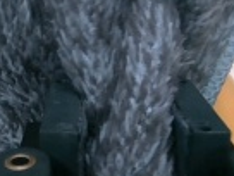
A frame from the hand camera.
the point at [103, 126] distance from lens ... 8.2 centimetres
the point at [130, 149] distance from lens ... 7.9 centimetres
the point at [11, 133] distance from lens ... 9.5 centimetres
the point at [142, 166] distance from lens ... 7.8 centimetres
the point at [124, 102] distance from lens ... 8.2 centimetres
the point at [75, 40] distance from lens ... 8.6 centimetres
